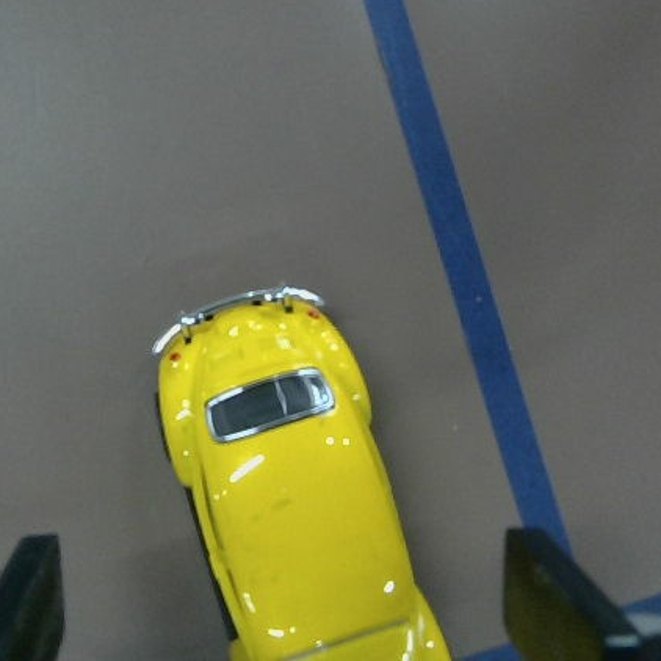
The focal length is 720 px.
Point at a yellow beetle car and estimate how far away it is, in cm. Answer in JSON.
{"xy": [263, 403], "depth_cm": 15.0}
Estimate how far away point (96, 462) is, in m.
0.18
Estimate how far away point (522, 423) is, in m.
0.18
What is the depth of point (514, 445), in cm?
18.3
